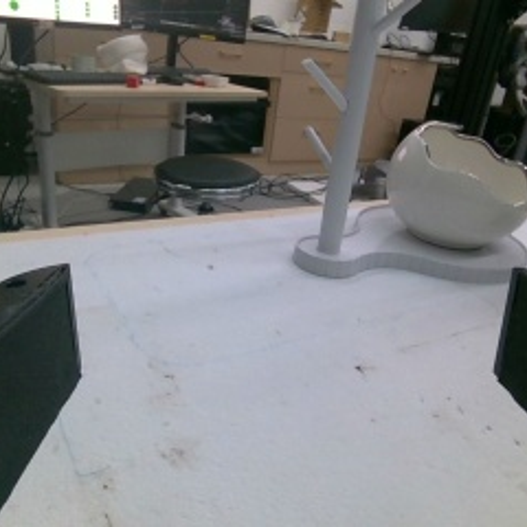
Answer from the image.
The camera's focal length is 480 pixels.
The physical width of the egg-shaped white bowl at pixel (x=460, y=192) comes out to 5 inches.
